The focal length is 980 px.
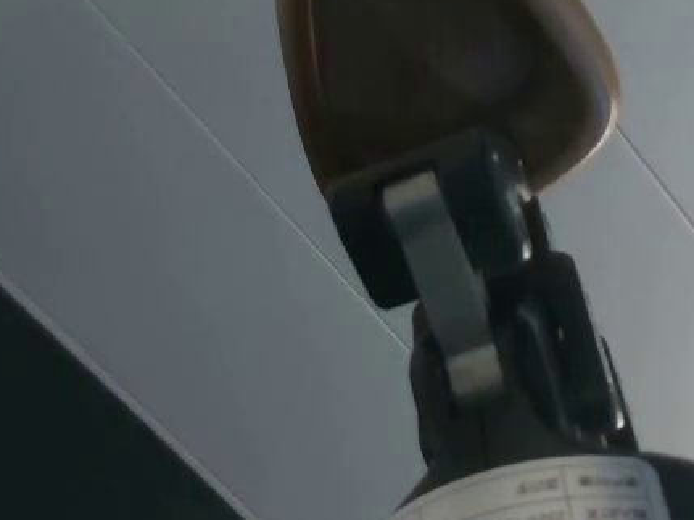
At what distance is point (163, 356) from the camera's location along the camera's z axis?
733 mm

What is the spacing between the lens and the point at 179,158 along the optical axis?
66.0 cm

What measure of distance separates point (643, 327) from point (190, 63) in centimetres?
34.8

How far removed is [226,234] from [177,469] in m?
0.199

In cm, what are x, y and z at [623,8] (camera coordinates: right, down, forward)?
(16.5, -14.9, 59.3)

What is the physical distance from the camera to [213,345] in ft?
2.384

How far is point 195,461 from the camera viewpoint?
782 mm

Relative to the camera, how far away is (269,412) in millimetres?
752

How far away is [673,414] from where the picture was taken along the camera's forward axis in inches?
27.40

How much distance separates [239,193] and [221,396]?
171 millimetres

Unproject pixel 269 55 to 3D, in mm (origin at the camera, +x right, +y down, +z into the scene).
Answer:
(-48, -127, 623)

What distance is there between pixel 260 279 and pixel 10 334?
0.591 ft

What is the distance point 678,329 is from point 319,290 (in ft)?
0.819

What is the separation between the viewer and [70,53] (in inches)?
24.96

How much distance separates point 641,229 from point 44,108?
0.397 m

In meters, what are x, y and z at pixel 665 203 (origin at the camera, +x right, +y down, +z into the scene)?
(0.205, -0.036, 0.632)

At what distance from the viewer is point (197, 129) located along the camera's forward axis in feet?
2.116

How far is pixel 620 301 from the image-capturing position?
0.660m
